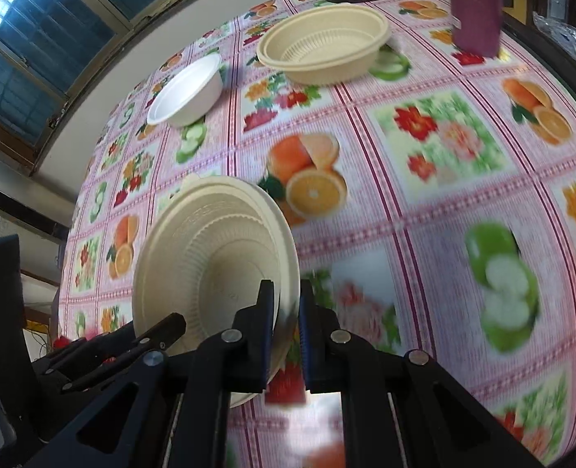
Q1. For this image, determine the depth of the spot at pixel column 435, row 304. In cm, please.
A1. 12.9

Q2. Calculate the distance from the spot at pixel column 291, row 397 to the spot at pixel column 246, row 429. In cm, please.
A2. 4.6

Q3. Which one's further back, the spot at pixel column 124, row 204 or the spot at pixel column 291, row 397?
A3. spot at pixel column 124, row 204

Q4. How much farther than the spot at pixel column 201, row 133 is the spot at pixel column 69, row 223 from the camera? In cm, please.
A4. 110.2

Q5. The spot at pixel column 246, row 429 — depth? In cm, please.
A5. 14.2

